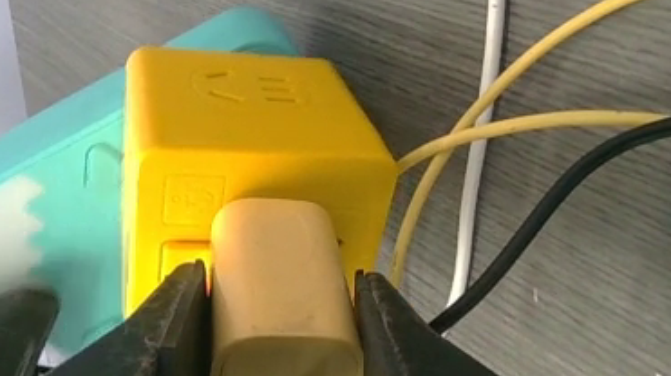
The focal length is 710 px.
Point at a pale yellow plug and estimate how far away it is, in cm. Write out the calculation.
Pixel: (288, 347)
Opposite edges: (214, 342), (359, 348)
Span in pixels = sqrt((359 - 214)^2 + (348 - 342)^2) = 145 px
Actual span ≈ 2.5 cm
Depth = focal length * actual span / span in pixels = 710 * 2.5 / 145 = 12.2 cm
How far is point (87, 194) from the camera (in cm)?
20.4
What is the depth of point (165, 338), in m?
0.100
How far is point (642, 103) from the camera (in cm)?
14.3
